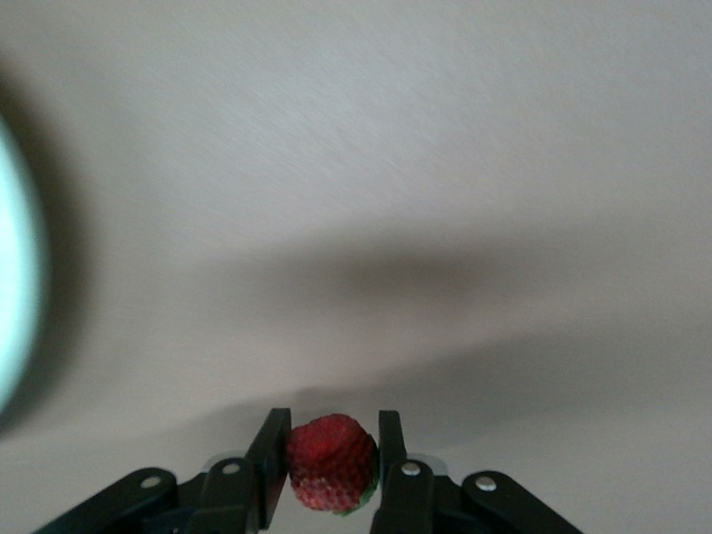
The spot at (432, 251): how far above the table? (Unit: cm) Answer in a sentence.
Its height is 0 centimetres.
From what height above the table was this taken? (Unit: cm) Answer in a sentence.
It's 16 centimetres up.
